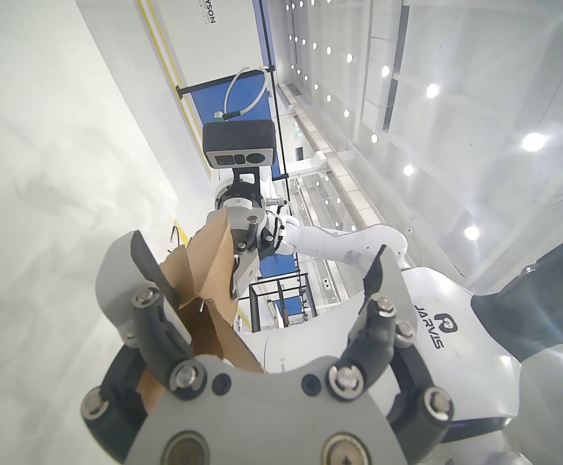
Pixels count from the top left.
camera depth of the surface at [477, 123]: 3.0 m
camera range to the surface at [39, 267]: 0.2 m
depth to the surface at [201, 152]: 3.0 m
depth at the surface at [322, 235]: 0.6 m
